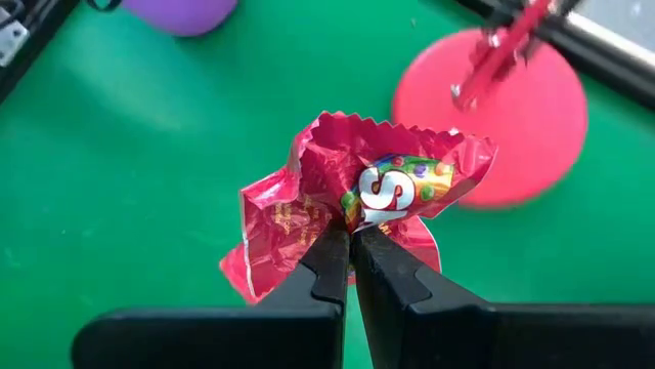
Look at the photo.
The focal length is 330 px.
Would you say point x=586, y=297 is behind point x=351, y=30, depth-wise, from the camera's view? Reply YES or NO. NO
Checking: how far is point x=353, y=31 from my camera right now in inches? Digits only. 12.6
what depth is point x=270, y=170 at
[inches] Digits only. 12.5
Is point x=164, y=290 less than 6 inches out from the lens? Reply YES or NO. NO
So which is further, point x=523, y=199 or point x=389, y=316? point x=523, y=199
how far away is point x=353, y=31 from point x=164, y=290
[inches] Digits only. 12.2
